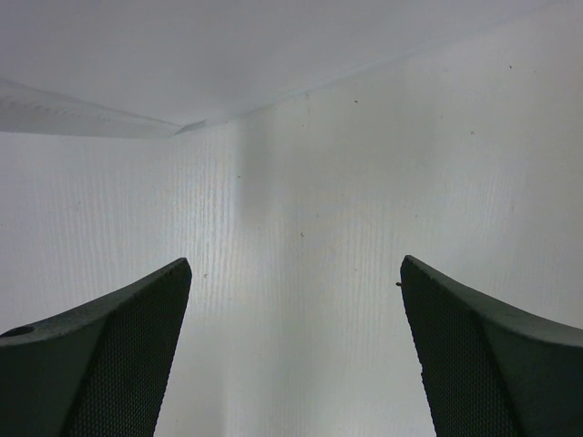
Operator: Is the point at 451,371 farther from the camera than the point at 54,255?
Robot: Nope
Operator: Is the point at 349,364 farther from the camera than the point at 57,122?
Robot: Yep
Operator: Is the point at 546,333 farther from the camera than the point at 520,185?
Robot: Nope
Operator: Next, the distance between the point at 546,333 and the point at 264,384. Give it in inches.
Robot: 10.9
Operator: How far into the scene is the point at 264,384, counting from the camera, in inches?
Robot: 12.1
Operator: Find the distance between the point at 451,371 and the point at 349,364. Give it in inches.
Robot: 8.9
